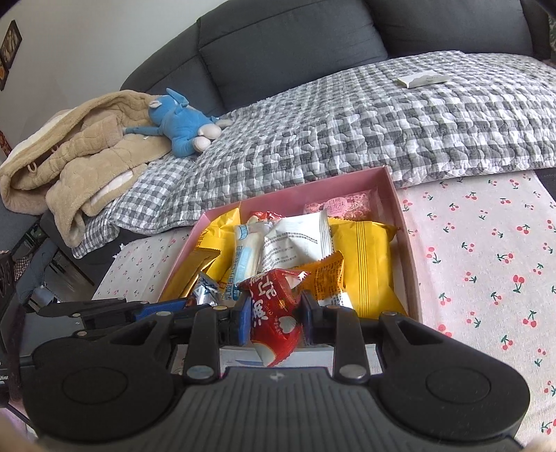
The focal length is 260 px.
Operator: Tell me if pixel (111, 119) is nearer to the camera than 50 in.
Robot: yep
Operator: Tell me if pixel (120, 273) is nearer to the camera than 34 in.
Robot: yep
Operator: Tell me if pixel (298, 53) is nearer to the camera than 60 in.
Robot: yep
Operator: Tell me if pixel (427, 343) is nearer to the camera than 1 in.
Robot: nope
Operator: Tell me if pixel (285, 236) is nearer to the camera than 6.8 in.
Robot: nope
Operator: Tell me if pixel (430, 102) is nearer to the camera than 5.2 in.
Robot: nope
